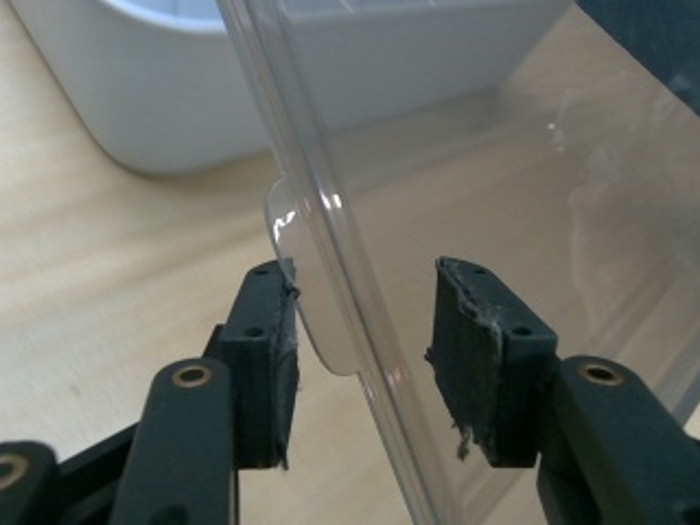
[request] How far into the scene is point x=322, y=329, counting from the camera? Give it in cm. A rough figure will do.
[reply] 11 centimetres
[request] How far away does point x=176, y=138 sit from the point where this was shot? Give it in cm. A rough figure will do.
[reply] 18 centimetres
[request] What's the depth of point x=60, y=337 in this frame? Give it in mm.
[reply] 155 millimetres
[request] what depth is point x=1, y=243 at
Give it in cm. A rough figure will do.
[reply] 16 centimetres
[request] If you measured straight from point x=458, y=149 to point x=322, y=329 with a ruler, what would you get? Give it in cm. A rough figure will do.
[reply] 10 centimetres
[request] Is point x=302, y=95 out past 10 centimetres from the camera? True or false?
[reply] true
